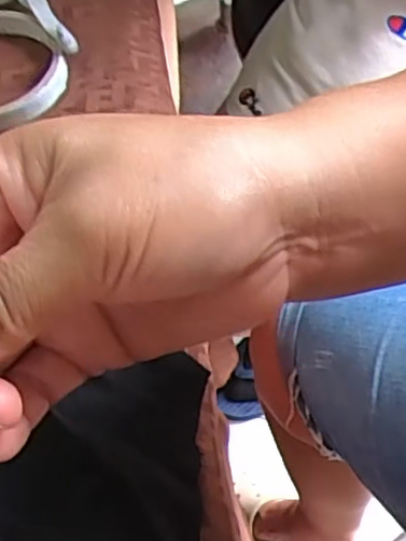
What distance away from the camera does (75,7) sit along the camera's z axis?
0.456m

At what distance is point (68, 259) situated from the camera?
0.164 meters

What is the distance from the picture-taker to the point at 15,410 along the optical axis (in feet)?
0.557

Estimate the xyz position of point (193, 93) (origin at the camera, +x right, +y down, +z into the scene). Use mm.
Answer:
(-14, -332, 1384)

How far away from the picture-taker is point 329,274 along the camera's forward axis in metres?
0.206

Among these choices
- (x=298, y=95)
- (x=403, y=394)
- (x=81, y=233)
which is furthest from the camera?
(x=298, y=95)

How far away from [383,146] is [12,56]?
0.300 meters

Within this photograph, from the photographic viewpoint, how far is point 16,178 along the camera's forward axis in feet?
0.596

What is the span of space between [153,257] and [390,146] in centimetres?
8.1

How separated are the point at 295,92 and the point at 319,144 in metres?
0.422

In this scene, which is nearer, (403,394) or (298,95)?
(403,394)

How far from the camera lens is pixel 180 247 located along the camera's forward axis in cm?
16.8

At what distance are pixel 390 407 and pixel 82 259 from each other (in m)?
0.330

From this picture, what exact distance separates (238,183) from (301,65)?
17.98 inches

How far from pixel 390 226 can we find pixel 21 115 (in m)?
0.251

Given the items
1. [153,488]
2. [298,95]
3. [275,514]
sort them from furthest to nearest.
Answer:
[275,514] > [298,95] > [153,488]

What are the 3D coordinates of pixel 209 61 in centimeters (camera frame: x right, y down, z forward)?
(1.8, -40.6, 144.1)

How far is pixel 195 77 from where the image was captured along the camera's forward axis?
141.5cm

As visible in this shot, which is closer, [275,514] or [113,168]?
[113,168]

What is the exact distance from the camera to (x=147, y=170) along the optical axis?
17.0cm

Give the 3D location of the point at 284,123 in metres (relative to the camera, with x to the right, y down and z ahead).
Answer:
(0.024, -0.041, 0.200)

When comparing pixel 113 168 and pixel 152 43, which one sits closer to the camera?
pixel 113 168

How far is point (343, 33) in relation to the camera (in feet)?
1.969
